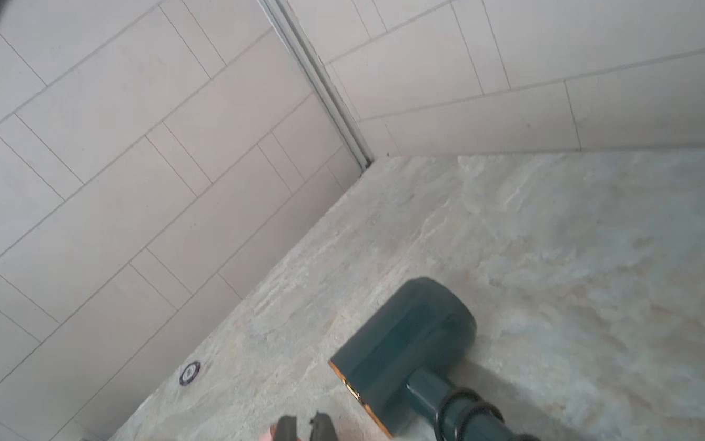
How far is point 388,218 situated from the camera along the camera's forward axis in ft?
1.845

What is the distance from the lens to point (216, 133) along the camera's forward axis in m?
0.634

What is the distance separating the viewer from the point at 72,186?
517 millimetres

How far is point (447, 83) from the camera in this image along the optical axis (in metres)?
0.539

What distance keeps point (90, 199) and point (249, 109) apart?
31.4cm

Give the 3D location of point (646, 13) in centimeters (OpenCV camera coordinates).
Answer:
(25.3, -16.8, 35.6)

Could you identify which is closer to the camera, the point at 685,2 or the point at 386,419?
the point at 386,419

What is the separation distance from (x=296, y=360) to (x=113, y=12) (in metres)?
0.577

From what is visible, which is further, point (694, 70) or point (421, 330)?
point (694, 70)

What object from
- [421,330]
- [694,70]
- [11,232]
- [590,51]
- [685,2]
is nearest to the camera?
[421,330]

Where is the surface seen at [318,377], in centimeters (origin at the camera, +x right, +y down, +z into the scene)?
(-4.1, 16.6, 39.8)

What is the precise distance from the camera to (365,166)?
802mm

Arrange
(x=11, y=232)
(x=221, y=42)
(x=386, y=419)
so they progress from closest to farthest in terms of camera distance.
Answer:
(x=386, y=419) → (x=11, y=232) → (x=221, y=42)

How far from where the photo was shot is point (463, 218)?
464 mm

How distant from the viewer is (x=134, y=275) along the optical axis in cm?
58.1

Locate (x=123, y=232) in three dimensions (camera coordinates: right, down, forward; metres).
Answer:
(-0.399, 0.019, 0.564)

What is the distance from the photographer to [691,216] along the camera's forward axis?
323 millimetres

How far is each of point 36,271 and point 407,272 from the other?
57.4 cm

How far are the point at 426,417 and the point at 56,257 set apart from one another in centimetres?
59.6

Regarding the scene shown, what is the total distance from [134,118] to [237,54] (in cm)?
21.4

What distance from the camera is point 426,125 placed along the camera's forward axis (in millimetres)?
622

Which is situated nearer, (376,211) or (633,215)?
(633,215)
